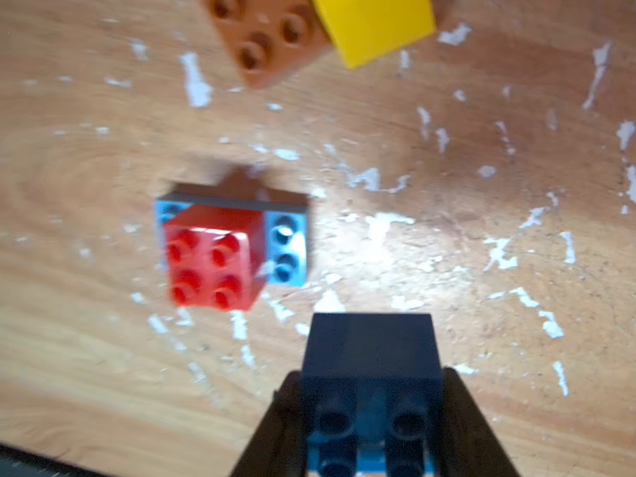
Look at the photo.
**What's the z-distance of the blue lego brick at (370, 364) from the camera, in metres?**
Its depth is about 0.080 m.

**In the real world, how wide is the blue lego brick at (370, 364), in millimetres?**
I'd estimate 31 mm.

